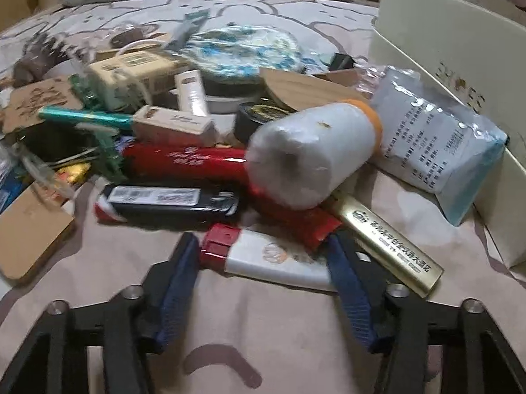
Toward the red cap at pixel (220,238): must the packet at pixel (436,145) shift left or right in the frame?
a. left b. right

a. left

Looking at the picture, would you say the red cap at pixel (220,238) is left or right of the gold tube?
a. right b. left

b. left

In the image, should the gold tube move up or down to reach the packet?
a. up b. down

a. up

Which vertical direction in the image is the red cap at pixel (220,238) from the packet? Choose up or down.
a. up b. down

b. down

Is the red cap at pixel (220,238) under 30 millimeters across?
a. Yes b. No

a. Yes

